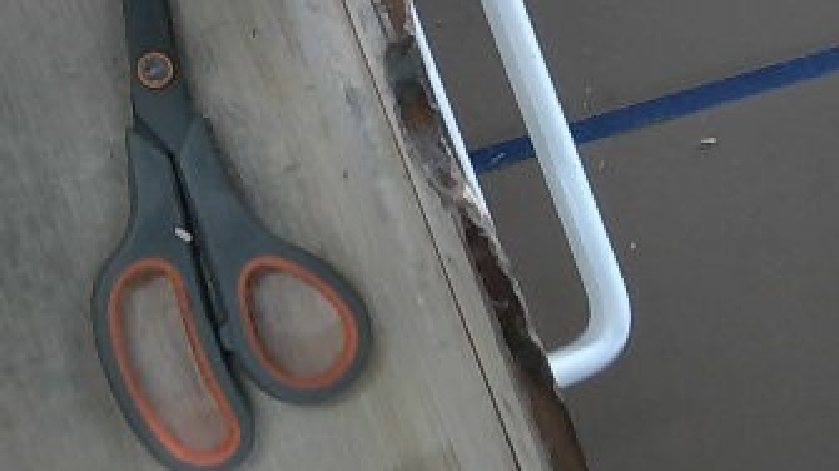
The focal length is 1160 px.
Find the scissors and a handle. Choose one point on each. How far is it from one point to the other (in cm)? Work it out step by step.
Scissors: at (199, 294), depth ≈ 33.3 cm
Handle: at (171, 382), depth ≈ 34.1 cm
Difference in the image plane ≈ 2.8 cm
Depth difference = 34.1 − 33.3 = 0.8 cm
Straight-line distance = √(difference in the image plane² + depth difference²) = √(2.8² + 0.8²) = 2.9 cm
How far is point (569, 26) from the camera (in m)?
0.470
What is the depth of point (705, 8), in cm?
47.1
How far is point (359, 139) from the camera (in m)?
0.311
